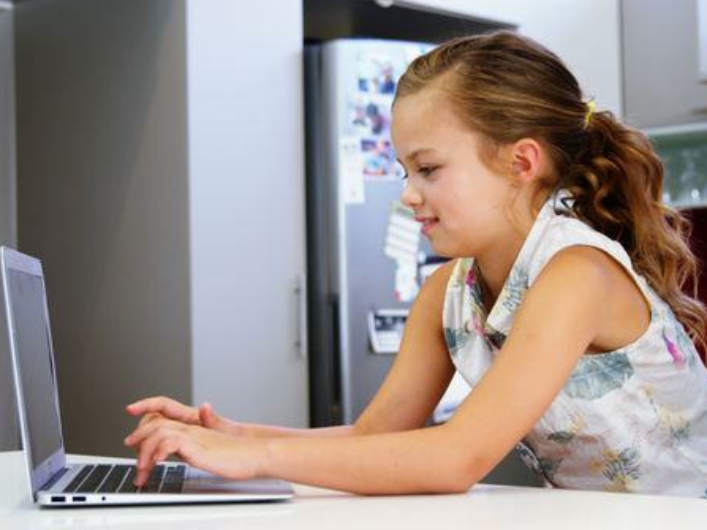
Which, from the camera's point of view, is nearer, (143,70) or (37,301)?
(37,301)

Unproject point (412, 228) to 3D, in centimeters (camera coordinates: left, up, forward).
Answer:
(-15, 10, 345)

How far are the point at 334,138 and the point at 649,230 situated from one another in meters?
1.90

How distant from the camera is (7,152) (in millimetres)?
3514

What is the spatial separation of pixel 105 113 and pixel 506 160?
200 cm

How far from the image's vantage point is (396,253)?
3419mm

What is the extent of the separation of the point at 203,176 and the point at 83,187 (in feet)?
1.47

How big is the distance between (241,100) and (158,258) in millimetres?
425

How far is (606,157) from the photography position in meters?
1.53

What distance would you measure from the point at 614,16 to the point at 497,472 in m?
2.10

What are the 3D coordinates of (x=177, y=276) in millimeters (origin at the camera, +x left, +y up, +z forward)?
(406, -26, 3044)

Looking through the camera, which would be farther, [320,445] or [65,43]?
[65,43]

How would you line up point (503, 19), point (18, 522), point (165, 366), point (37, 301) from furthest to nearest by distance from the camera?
point (503, 19), point (165, 366), point (37, 301), point (18, 522)

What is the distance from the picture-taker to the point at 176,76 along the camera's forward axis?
3.05 metres

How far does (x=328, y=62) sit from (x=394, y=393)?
6.07 ft

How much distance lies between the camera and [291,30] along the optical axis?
3.25 metres

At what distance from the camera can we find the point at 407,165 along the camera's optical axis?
1.44m

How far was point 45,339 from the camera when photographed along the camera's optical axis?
1.42 meters

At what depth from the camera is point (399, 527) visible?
100 centimetres

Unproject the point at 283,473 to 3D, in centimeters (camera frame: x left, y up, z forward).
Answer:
(6, -19, 119)

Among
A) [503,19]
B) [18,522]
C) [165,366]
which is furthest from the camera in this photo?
[503,19]

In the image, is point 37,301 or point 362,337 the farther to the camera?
point 362,337

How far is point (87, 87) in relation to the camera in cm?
335
